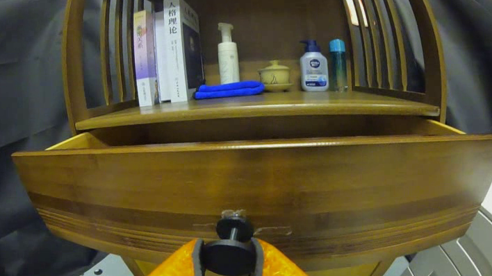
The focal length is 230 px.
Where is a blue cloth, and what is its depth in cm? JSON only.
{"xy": [239, 89], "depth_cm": 42.1}
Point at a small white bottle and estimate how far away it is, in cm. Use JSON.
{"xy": [226, 48], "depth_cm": 44.1}
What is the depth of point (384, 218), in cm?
14.2
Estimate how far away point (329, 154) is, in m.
0.131
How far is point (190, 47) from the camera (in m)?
0.435
